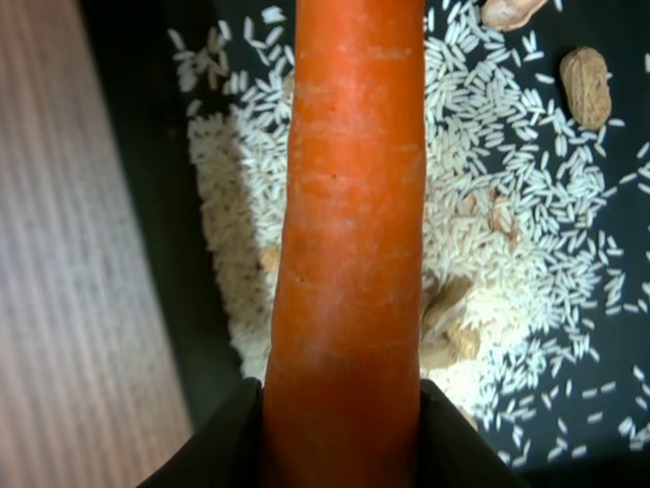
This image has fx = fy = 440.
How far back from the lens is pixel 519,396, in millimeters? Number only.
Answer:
173
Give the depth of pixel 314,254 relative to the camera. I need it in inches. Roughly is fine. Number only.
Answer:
3
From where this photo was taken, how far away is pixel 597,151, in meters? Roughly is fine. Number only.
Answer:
0.15
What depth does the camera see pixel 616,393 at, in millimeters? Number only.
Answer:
174
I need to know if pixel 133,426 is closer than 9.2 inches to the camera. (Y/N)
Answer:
Y.
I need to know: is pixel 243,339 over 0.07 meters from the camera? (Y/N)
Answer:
Y.
